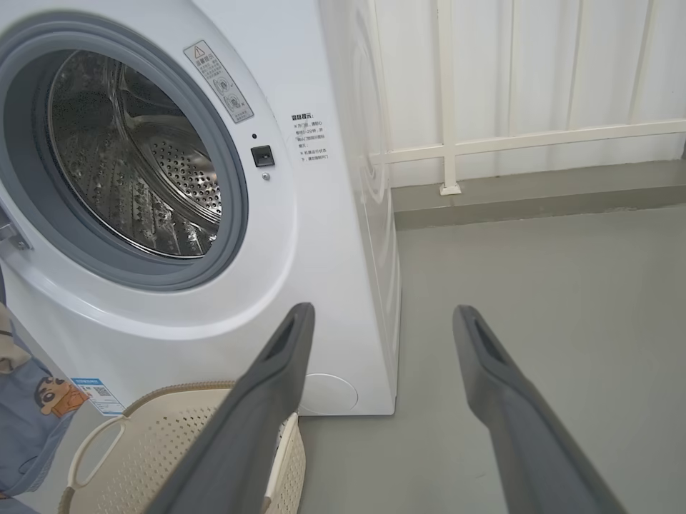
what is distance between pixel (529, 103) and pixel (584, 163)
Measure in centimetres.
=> 33.0 cm
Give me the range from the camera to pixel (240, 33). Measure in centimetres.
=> 30.8 cm
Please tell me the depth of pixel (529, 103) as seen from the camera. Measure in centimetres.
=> 101.9 cm
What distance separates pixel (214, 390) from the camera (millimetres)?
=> 546 mm
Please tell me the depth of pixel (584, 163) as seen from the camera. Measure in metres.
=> 1.143 m
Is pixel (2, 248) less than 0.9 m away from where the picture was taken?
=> yes
